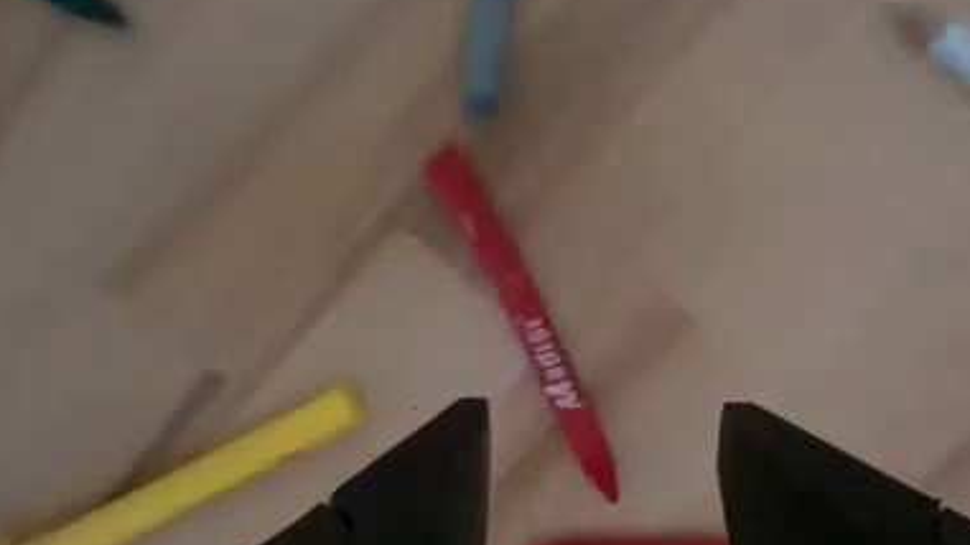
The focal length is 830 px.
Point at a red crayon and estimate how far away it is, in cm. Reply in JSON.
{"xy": [451, 174], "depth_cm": 16.7}
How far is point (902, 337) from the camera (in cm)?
18.8
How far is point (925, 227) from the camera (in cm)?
18.1
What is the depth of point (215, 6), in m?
0.16
